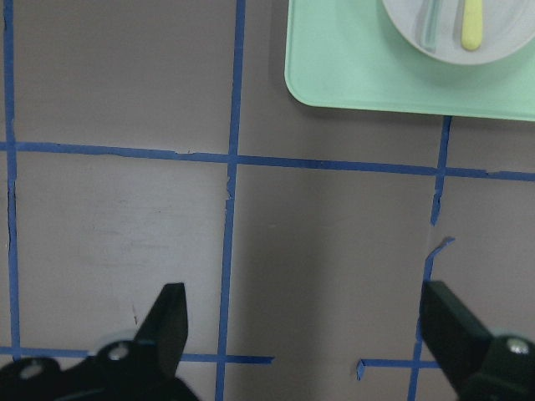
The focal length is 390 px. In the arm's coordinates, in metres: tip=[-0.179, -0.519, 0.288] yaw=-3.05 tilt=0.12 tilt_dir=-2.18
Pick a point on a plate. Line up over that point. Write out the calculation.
Plate: at (507, 18)
Spot straight below the gripper: (270, 204)
Offset right in the picture ≈ 0.260 m
Offset up in the picture ≈ 0.200 m
Picture right, in the arm's axes = (cos(yaw), sin(yaw)) = (cos(-3.05), sin(-3.05)) = (-0.996, -0.091)
Picture up, in the arm's axes = (-sin(yaw), cos(yaw)) = (0.091, -0.996)
Move = offset right × picture right + offset up × picture up = 0.260 × (-0.996, -0.091) + 0.200 × (0.091, -0.996) = (-0.241, -0.223) m
Goal = tip + move = (-0.179, -0.519) + (-0.241, -0.223) = (-0.420, -0.742) m
Distance to move = √((-0.241)² + (-0.223)²) = 0.328 m
Lined up before moving (within 0.02 m)? 0.328 ≥ 0.02, so no
